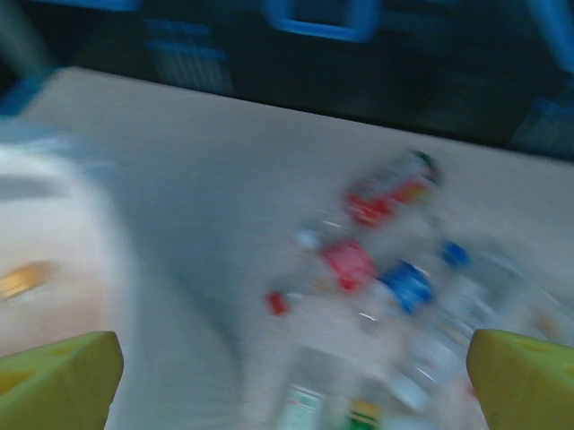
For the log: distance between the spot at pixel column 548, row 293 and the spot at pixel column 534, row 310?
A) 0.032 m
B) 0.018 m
A
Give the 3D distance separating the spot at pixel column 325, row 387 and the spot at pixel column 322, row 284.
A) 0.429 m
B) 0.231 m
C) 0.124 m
C
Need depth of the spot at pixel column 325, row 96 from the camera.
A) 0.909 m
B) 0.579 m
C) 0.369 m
B
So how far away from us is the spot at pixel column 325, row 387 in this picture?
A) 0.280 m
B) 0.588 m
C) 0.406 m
C
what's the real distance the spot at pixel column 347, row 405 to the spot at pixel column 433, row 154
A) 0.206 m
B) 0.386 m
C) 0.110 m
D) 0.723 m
B
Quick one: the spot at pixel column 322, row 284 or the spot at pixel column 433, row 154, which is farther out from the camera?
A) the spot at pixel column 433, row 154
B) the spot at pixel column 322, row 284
A
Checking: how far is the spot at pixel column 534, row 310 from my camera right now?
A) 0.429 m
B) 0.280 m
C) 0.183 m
A
